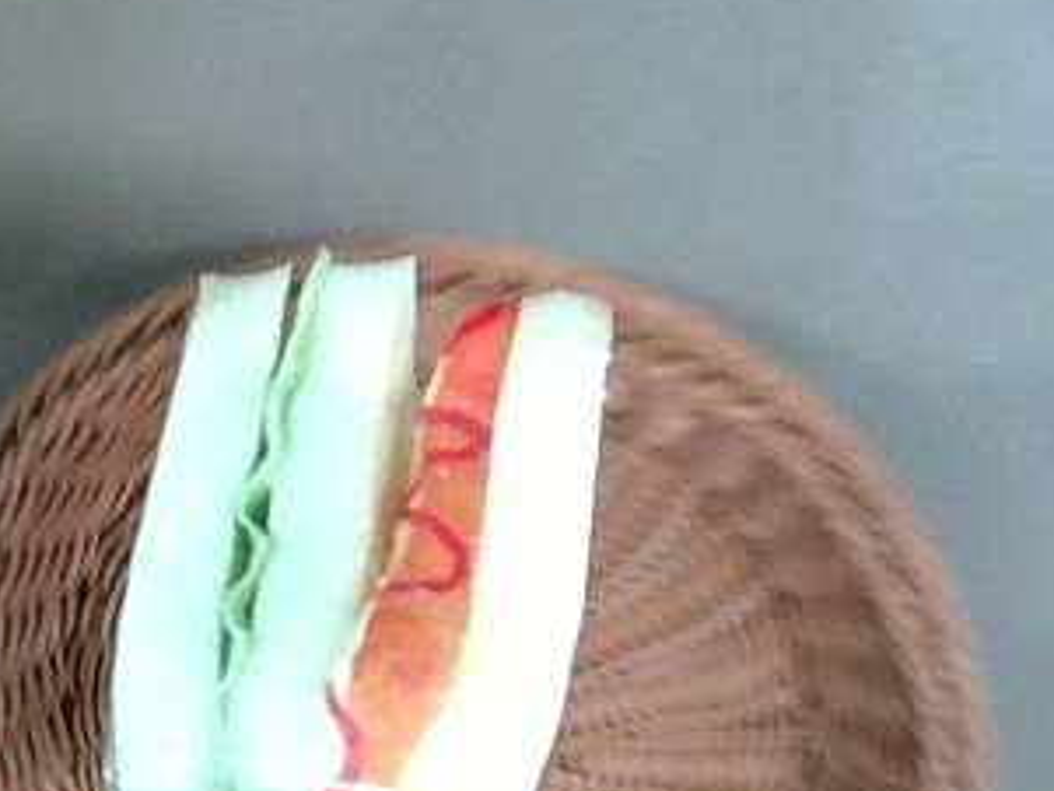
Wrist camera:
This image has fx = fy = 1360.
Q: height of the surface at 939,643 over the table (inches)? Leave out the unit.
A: 2.2
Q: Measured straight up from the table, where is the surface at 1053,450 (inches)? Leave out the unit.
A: 0.0
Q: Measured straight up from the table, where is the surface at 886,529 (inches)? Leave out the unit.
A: 2.2
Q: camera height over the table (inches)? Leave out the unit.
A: 14.7
